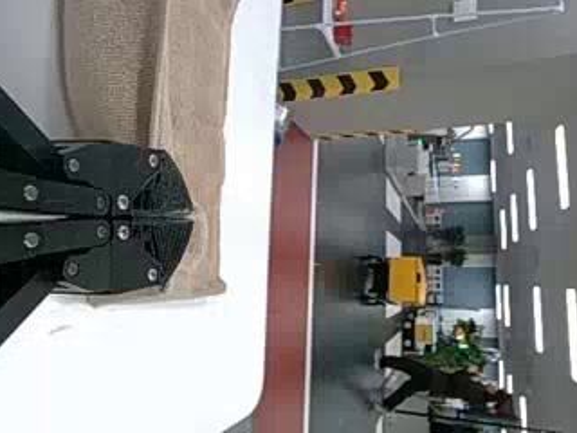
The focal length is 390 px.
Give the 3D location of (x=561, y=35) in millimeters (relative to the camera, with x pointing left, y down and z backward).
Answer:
(-1353, -900, -1807)

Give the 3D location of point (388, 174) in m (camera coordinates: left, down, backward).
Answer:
(-1.811, -0.764, -6.932)

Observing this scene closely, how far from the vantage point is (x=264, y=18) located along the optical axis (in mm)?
588

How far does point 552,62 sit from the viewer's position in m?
1.85

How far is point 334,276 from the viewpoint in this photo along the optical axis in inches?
146.12

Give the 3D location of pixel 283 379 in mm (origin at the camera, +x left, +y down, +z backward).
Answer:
(25, 1061, -2553)

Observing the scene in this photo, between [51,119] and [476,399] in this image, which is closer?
[51,119]

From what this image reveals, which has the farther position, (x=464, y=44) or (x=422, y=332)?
(x=422, y=332)

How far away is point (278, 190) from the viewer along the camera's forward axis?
253.7 centimetres

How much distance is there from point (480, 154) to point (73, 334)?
1418.9cm

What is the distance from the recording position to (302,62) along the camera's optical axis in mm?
2347

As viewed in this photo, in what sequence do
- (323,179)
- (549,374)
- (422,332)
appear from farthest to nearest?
(422,332), (549,374), (323,179)

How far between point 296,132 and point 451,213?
38.249ft

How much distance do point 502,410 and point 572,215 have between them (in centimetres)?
295.5

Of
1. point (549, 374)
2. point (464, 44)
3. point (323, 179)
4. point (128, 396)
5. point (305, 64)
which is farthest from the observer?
point (549, 374)

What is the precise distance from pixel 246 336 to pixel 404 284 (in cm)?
427.9

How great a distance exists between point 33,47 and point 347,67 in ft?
7.17

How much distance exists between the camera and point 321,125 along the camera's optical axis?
282.0 cm

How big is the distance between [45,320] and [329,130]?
276.6 cm

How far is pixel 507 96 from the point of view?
2213mm

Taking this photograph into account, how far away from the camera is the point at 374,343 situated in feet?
17.67

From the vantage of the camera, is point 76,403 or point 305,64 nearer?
point 76,403

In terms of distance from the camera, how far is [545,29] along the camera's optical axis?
1840 mm
